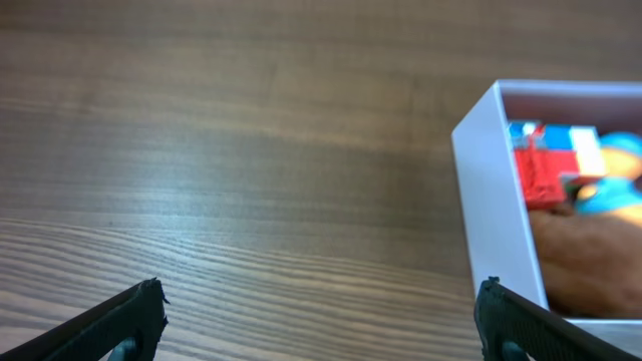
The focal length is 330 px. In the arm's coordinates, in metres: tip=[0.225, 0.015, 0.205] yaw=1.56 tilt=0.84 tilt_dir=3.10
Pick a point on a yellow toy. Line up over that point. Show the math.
Yellow toy: pixel (609, 197)
Spot straight below the gripper: (311, 307)
Error right in the picture ≈ 0.275 m
Error up in the picture ≈ 0.097 m
Picture right, in the arm's axes = (cos(yaw), sin(yaw)) = (cos(1.56), sin(1.56)) = (0.011, 1.000)
Picture up, in the arm's axes = (-sin(yaw), cos(yaw)) = (-1.000, 0.011)
Move = error right × picture right + error up × picture up = 0.275 × (0.011, 1.000) + 0.097 × (-1.000, 0.011) = (-0.094, 0.276) m
Goal = tip + move = (0.225, 0.015) + (-0.094, 0.276) = (0.131, 0.291) m
Distance to move = √((-0.094)² + 0.276²) = 0.292 m
Lined up before moving (within 0.02 m)? 0.292 ≥ 0.02, so no
